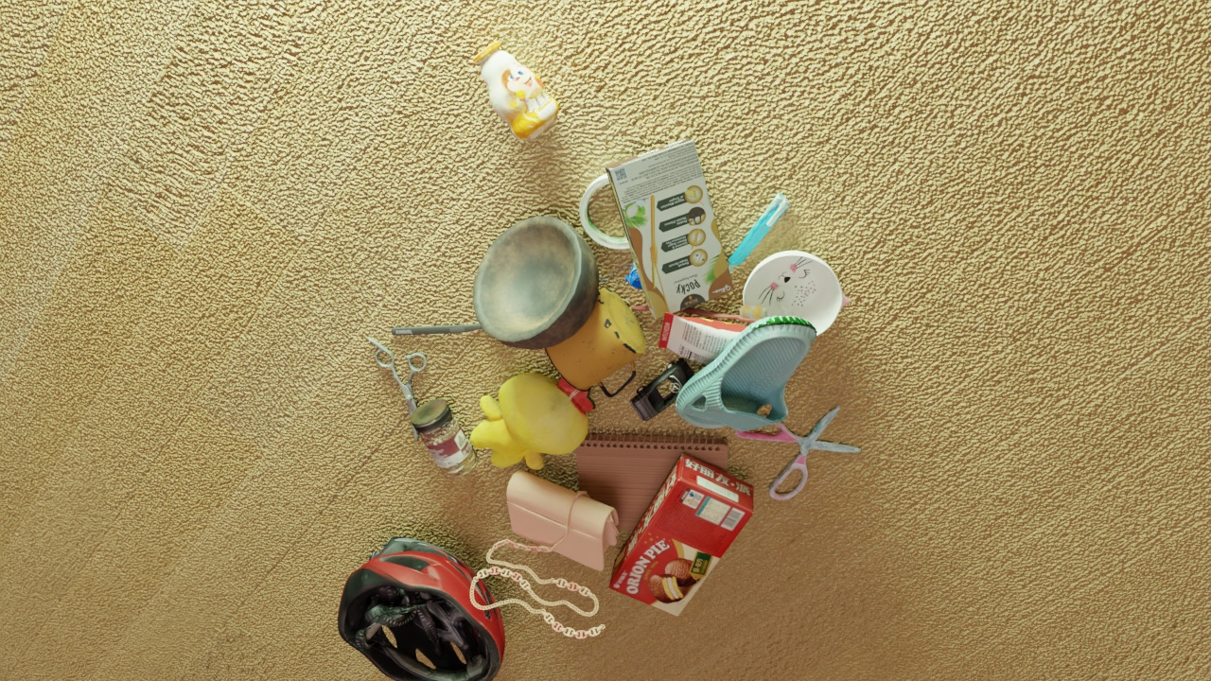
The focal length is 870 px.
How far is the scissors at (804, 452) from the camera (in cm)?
117.7
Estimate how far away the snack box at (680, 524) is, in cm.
121.8
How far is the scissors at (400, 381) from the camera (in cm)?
122.2
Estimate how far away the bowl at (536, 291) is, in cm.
104.4
